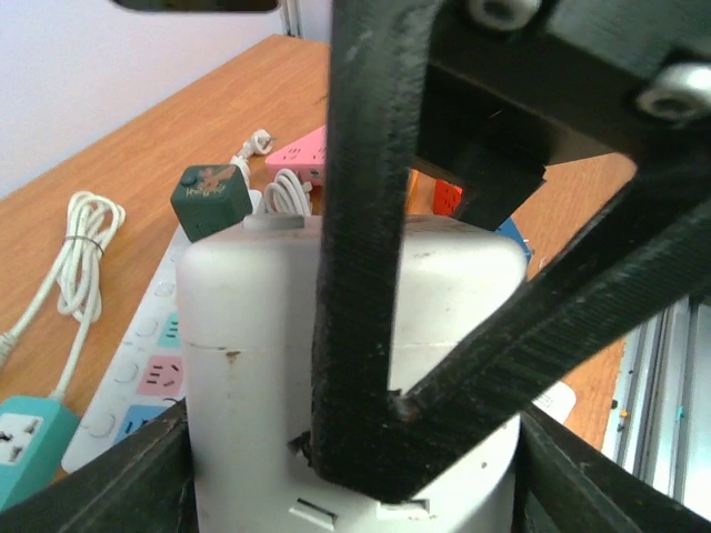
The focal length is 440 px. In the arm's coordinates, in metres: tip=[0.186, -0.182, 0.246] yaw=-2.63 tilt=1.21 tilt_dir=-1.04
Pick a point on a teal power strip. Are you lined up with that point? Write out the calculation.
Teal power strip: pixel (38, 426)
Where the gripper would land if lowered straight down: (354, 417)
Error right in the image ≈ -0.242 m
Error up in the image ≈ 0.082 m (as if seen from straight overhead; perspective puts the point's pixel below the landing spot)
Image right, in the arm's axes = (cos(yaw), sin(yaw)) = (cos(-2.63), sin(-2.63)) = (-0.872, -0.490)
Image up, in the arm's axes = (-sin(yaw), cos(yaw)) = (0.490, -0.872)
Move = error right * image right + error up * image up = -0.242 * (-0.872, -0.490) + 0.082 * (0.490, -0.872) = (0.251, 0.047) m
Target = tip + move = (0.186, -0.182) + (0.251, 0.047) = (0.437, -0.135) m
Length of the move = sqrt(0.251^2 + 0.047^2) = 0.255 m
Lined up (within 0.02 m)? 0.255 >= 0.02, so no
